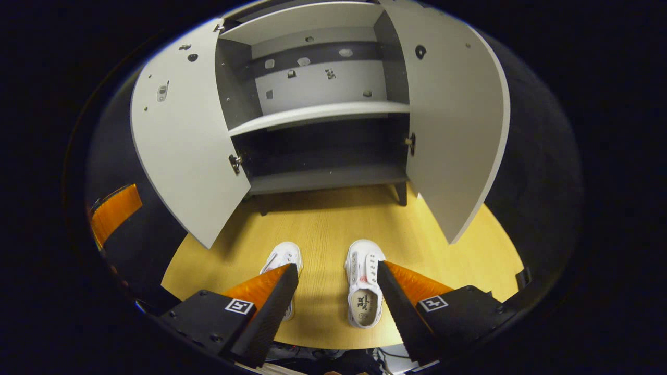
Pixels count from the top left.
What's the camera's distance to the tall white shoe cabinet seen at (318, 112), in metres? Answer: ~0.311 m
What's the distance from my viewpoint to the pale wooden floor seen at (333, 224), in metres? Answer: ~0.472 m
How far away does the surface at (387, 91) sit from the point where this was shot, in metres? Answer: ~0.469 m
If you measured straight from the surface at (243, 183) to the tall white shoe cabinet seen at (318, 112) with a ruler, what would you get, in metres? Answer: ~0.293 m
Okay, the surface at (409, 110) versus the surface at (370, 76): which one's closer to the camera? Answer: the surface at (409, 110)
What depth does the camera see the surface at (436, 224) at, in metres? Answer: ~0.413 m
